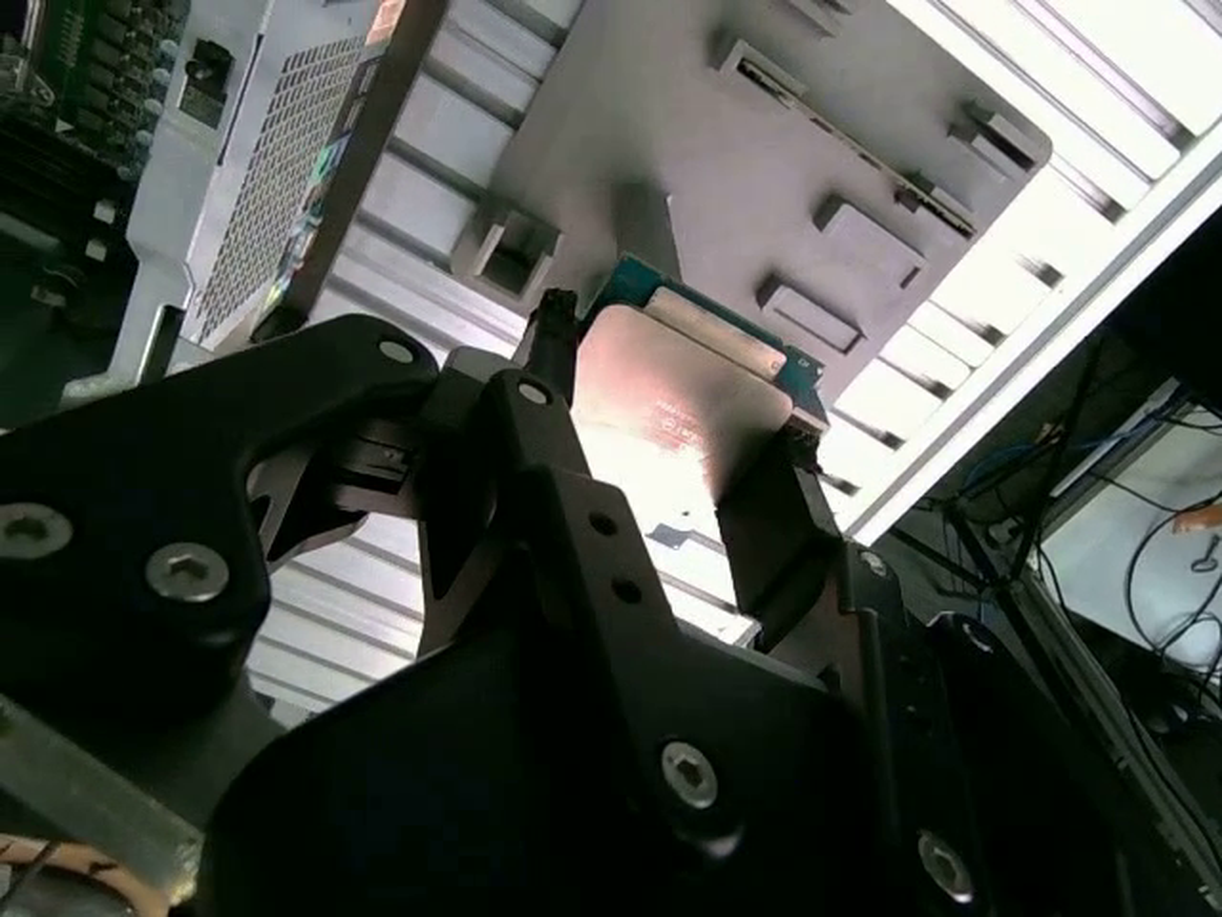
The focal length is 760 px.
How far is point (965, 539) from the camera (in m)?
1.305
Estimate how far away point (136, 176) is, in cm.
34.1
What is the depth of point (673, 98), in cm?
33.9
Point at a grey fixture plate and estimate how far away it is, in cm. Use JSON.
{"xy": [634, 106], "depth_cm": 34.2}
